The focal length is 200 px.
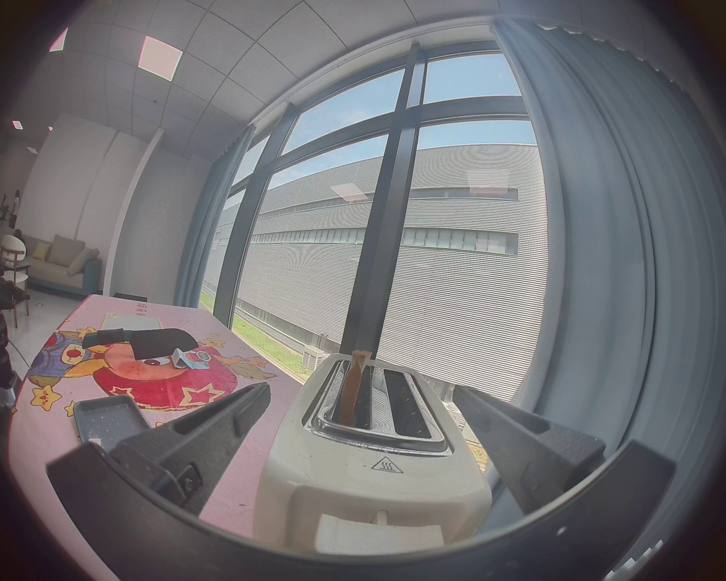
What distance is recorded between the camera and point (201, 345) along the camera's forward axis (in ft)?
1.555

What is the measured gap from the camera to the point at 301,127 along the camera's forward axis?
5.032 feet

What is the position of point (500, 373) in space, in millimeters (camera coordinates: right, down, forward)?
(396, 239, 465)

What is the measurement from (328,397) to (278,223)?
1397 mm

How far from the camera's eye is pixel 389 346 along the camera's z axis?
693 mm

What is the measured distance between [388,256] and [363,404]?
0.643 meters

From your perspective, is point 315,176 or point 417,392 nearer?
point 417,392

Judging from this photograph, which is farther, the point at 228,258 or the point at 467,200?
the point at 228,258

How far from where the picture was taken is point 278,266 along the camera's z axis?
3.868ft

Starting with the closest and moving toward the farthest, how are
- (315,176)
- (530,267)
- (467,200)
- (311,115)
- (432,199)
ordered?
(530,267), (467,200), (432,199), (315,176), (311,115)

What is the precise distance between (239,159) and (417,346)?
275.9 centimetres

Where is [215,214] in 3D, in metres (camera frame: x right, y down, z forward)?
(-1.667, -0.860, 1.816)

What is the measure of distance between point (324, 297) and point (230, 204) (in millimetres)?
2155

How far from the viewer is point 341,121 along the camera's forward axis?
3.688ft

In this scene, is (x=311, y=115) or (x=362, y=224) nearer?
(x=362, y=224)

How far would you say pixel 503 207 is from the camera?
1.770 ft

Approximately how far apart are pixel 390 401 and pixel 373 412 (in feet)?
0.091

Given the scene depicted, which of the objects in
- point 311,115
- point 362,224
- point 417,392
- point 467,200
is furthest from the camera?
point 311,115

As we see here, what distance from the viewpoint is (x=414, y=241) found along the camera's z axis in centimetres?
70.0

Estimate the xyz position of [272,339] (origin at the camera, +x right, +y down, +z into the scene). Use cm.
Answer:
(-55.0, 29.8, 111.0)

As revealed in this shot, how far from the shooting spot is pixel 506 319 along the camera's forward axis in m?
0.495

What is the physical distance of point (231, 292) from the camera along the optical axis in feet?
5.167

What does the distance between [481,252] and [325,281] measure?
0.668m
